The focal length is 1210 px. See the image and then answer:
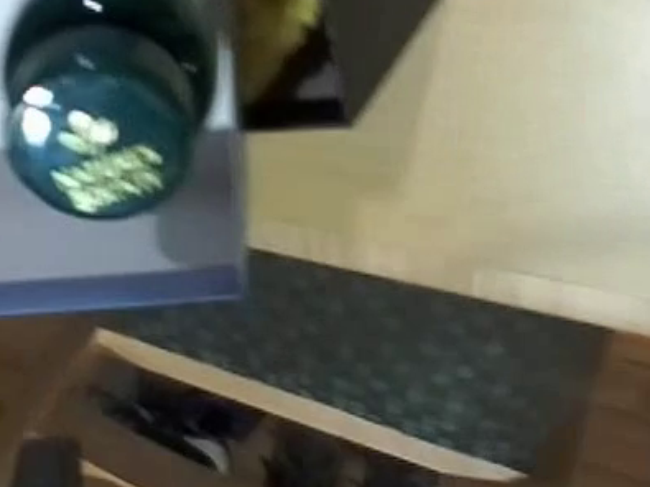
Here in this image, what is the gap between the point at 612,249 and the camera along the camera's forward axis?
485 mm

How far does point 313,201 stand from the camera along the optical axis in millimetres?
520

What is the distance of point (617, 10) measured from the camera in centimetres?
43.5

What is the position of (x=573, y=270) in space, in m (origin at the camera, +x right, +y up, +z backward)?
(0.097, -0.012, -0.496)

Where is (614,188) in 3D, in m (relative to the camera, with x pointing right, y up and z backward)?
(0.107, 0.019, -0.471)

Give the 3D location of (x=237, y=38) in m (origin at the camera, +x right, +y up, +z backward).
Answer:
(-0.026, 0.060, -0.363)

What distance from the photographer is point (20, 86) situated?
0.245m

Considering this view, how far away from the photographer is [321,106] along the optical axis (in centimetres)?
36.5

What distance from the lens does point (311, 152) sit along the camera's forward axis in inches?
19.93

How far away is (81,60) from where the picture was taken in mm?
241

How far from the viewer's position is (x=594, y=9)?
43.8 centimetres

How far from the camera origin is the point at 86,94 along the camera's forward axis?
0.241m
